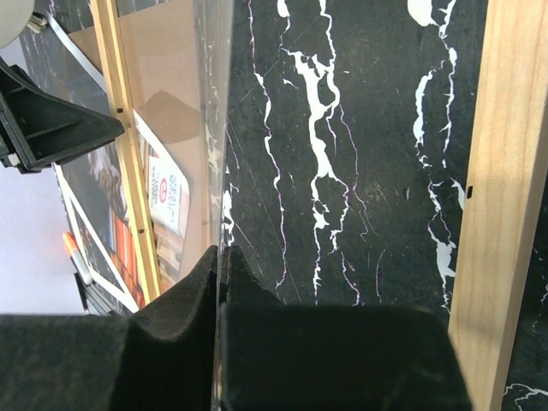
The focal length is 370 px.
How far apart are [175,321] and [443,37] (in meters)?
0.129

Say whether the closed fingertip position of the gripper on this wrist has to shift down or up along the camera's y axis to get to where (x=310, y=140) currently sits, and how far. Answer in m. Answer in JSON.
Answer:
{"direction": "up", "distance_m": 0.052}

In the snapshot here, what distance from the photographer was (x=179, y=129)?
0.934 ft

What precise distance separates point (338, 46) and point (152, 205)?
256mm

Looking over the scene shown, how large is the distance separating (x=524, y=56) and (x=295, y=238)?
136mm

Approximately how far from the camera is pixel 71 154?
0.312 m

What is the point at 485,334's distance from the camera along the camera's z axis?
0.453 ft

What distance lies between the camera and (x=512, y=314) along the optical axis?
0.134 metres

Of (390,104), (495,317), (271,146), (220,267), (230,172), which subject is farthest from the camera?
(230,172)

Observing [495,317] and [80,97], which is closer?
[495,317]

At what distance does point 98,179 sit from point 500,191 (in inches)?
18.69

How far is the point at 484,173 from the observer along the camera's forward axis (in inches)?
5.14

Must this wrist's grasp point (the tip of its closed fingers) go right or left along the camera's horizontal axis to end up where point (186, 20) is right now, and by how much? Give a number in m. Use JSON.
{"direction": "left", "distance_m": 0.037}

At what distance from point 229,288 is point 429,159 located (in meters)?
0.098

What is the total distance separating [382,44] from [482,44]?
0.038 metres

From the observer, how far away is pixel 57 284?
0.769 metres

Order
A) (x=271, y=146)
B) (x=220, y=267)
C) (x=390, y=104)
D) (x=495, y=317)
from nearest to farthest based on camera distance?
(x=220, y=267), (x=495, y=317), (x=390, y=104), (x=271, y=146)

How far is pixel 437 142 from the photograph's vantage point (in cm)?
14.5

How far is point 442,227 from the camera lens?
0.500ft

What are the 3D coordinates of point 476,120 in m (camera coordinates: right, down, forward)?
(0.066, -0.028, 0.127)

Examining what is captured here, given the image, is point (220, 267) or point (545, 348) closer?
point (220, 267)

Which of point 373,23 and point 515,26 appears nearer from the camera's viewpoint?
point 515,26

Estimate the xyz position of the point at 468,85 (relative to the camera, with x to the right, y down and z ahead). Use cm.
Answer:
(6.6, -4.1, 13.2)

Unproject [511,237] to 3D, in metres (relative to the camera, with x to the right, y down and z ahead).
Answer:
(0.075, 0.010, 0.124)

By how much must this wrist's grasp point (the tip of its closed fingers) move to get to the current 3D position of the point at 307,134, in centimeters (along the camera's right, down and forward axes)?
(3.8, -5.5, 4.4)

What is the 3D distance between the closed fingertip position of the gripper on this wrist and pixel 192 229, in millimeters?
169

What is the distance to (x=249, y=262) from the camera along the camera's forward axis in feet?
0.859
